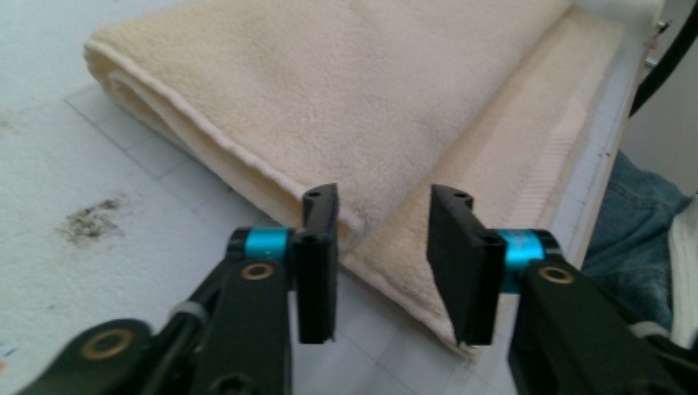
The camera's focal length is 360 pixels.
- estimated depth of point (x=170, y=139): 0.165 m.
- point (x=35, y=241) z-depth: 0.132 m.
- depth to point (x=565, y=338): 0.053 m.
- point (x=577, y=170) camera depth: 0.211 m.
- point (x=204, y=65) depth (from camera): 0.164 m.
- point (x=249, y=33) range from camera: 0.184 m.
- distance point (x=565, y=338) to point (x=117, y=162): 0.175 m.
- depth reading for point (x=117, y=162): 0.158 m.
